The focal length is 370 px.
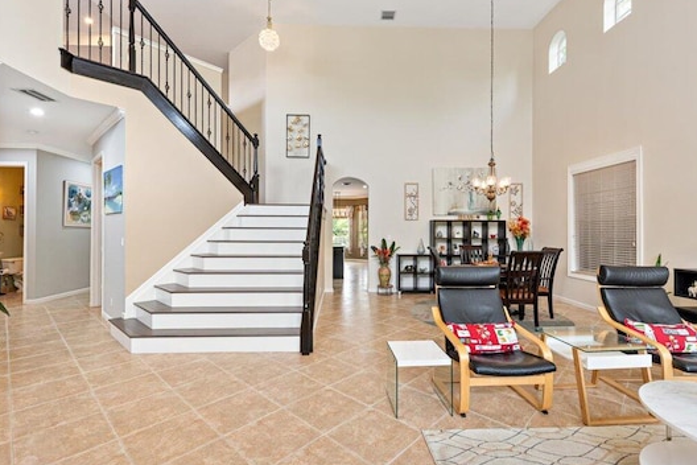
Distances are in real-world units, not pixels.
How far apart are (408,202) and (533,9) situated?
13.9ft

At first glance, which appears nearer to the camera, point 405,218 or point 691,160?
point 691,160

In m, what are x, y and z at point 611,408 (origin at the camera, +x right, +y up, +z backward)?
(1.89, -1.26, -2.64)

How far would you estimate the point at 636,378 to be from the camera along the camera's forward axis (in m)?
3.14

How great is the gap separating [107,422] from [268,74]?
650 cm

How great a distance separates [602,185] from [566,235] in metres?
1.10

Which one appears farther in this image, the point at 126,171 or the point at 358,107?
the point at 358,107

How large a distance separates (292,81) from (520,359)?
6550 mm

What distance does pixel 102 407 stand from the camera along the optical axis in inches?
106

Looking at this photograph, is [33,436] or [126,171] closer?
[33,436]

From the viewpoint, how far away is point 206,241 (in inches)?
208

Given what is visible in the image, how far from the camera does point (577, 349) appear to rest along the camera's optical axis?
2536 mm

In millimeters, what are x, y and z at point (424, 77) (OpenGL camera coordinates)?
(1547, 3163, -7337)

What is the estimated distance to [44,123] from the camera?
510 cm

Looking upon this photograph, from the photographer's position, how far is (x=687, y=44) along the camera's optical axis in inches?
161

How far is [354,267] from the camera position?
40.2 feet

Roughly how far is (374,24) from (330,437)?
7.35m

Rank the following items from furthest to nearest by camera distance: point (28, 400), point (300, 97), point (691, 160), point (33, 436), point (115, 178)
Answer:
point (300, 97), point (115, 178), point (691, 160), point (28, 400), point (33, 436)

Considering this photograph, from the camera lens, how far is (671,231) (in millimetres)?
4336

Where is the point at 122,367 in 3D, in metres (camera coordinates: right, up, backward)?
(-2.07, -1.23, -3.43)

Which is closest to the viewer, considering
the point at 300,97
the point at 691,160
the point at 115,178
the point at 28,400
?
the point at 28,400

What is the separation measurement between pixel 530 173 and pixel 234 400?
271 inches

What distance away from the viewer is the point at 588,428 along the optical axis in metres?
2.39
